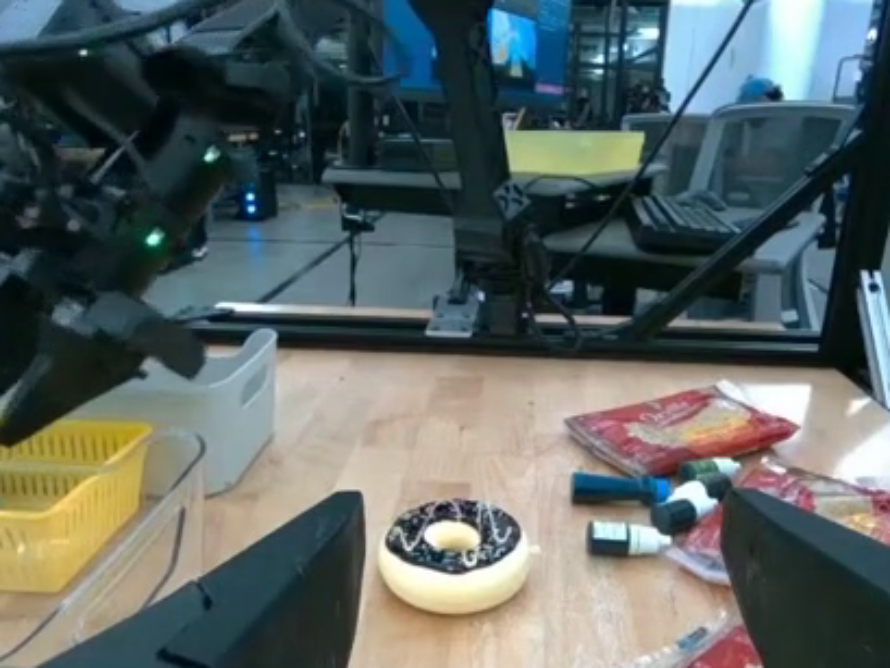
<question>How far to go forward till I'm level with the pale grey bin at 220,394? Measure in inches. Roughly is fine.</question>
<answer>13</answer>
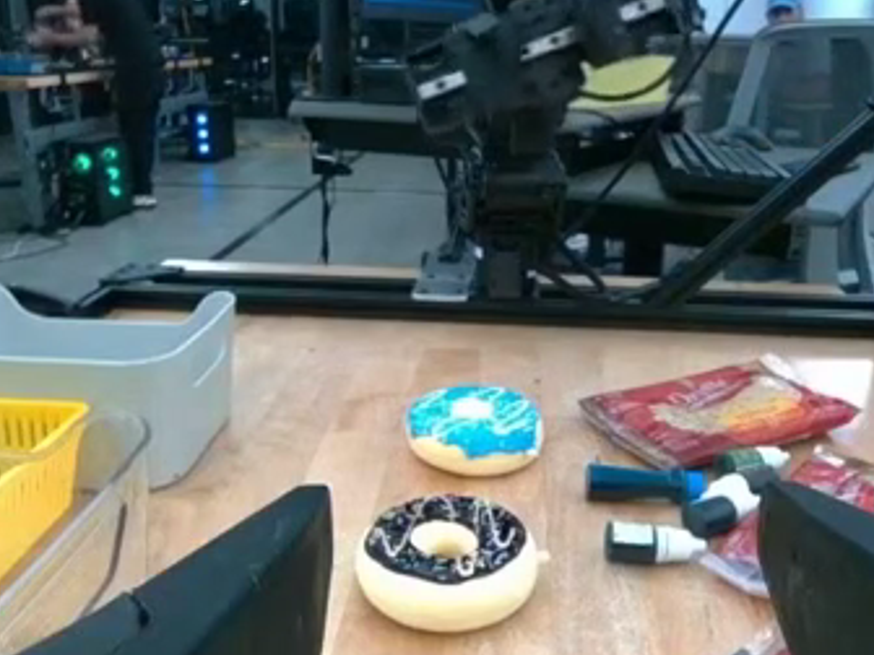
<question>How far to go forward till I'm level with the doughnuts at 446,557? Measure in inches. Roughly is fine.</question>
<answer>10</answer>
